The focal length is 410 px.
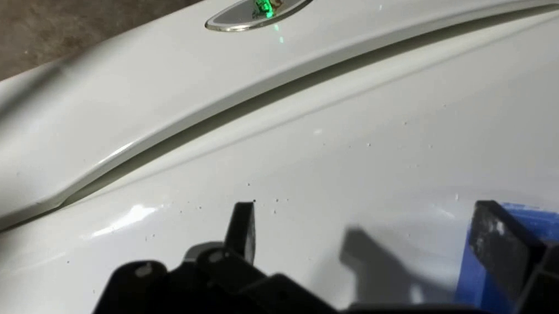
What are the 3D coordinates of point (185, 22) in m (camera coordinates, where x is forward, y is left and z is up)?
(0.311, 0.071, 0.102)

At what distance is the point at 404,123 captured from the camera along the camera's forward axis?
0.774 ft

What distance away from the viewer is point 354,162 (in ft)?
0.774

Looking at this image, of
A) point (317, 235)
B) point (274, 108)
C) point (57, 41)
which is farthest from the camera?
point (57, 41)

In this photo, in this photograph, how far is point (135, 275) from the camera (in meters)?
0.104

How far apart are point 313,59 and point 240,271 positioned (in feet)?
0.601

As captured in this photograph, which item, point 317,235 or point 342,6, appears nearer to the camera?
point 317,235

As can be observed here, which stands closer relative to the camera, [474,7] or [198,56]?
[474,7]

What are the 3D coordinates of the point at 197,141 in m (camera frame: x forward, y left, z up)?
(0.262, 0.052, 0.010)

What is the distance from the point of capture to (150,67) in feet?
0.960

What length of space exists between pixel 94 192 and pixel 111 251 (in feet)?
0.134

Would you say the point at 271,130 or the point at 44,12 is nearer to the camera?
the point at 271,130

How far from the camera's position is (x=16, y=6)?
1174 mm

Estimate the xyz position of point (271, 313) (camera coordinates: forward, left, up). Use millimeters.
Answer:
(85, 2, -33)

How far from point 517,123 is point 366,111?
0.279 feet

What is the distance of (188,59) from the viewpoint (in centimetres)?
28.8

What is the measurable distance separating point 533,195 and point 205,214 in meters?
0.187

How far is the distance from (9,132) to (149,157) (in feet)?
0.365

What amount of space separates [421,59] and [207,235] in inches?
6.77

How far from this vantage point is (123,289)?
0.327 ft

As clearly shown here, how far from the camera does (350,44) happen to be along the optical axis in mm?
261

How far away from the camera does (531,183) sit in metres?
0.224

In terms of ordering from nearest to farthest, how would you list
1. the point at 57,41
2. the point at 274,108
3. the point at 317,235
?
1. the point at 317,235
2. the point at 274,108
3. the point at 57,41
